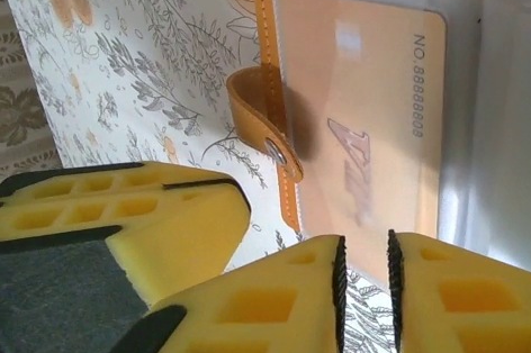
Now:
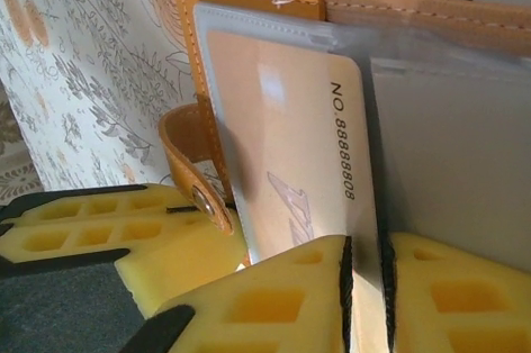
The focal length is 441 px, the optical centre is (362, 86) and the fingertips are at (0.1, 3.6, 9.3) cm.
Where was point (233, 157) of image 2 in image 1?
[291, 113]
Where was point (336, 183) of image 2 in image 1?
[405, 124]
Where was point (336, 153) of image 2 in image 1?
[409, 96]
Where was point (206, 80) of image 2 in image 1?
[275, 41]
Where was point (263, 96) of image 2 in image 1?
[337, 51]
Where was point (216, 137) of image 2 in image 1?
[277, 97]
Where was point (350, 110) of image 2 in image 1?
[431, 58]
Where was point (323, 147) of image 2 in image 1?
[395, 93]
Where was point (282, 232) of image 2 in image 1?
[334, 174]
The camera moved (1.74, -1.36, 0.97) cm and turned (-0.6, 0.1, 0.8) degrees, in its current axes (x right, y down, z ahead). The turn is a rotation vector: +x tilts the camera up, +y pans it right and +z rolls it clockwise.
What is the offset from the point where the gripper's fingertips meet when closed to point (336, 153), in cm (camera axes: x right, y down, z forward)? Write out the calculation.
Match in image 1: (409, 96)
Lens distortion: small
With the camera's turn undone = (409, 96) rotated by (0.6, -0.1, -0.8) degrees = (408, 91)
Parallax in x = 408 − 336 = 72 px
Pixels from centre = 408 − 362 = 46 px
Depth = (focal length × move right − pixels from centre × move ahead) ÷ parallax = (441 × 1.74 − 46 × 0.97) ÷ 72 = (767.34 − 44.62) ÷ 72 = 722.72 ÷ 72 = 10.0 cm
Right of the camera = (x − centre x) × depth ÷ focal length = (336 − 362) × 10.0 ÷ 441 = -0.6 cm
Down from the camera = (y − centre y) × depth ÷ focal length = (153 − 86) × 10.0 ÷ 441 = 1.5 cm
From the fingertips = (right, down, depth) − fingertips = (-0.6, 1.5, 10.0) − (0.1, 3.6, 9.3) = (-0.7, -2.1, 0.7) cm
Between the fingers? maybe
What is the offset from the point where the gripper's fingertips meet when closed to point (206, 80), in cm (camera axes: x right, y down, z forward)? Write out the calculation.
Match in image 1: (275, 41)
Lens distortion: small
With the camera's turn undone = (275, 41) rotated by (0.6, -0.1, -0.8) degrees = (273, 38)
Parallax in x = 273 − 206 = 67 px
Pixels from centre = 273 − 362 = -89 px
Depth = (focal length × move right − pixels from centre × move ahead) ÷ parallax = (441 × 1.74 − (-89) × 0.97) ÷ 67 = (767.34 − (-86.33)) ÷ 67 = 853.67 ÷ 67 = 12.7 cm
Right of the camera = (x − centre x) × depth ÷ focal length = (206 − 362) × 12.7 ÷ 441 = -4.5 cm
Down from the camera = (y − centre y) × depth ÷ focal length = (80 − 86) × 12.7 ÷ 441 = -0.2 cm
From the fingertips = (right, down, depth) − fingertips = (-4.5, -0.2, 12.7) − (0.1, 3.6, 9.3) = (-4.6, -3.8, 3.4) cm
Between the fingers? no
